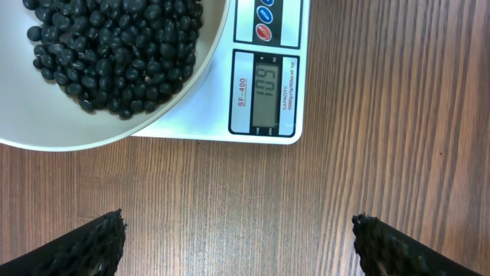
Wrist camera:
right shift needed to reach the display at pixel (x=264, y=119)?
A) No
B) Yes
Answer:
B) Yes
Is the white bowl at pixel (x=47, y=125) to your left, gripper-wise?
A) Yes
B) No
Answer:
A) Yes
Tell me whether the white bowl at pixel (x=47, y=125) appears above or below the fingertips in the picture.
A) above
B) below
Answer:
A) above
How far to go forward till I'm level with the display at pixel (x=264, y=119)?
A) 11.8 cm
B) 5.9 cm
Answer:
A) 11.8 cm
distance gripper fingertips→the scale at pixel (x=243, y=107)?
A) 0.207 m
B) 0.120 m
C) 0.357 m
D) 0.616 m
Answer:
B) 0.120 m
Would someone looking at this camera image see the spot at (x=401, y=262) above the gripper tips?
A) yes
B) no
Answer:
B) no
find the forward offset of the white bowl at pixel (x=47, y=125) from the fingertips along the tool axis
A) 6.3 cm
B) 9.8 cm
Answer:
A) 6.3 cm
